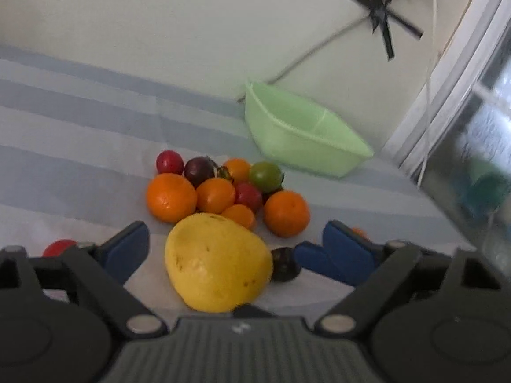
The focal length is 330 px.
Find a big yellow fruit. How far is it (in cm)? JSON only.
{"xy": [217, 266], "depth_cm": 16.2}
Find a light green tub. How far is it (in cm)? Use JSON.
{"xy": [303, 134], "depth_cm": 37.3}
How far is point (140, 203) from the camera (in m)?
0.244
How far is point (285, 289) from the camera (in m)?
0.234
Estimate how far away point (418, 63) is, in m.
0.641
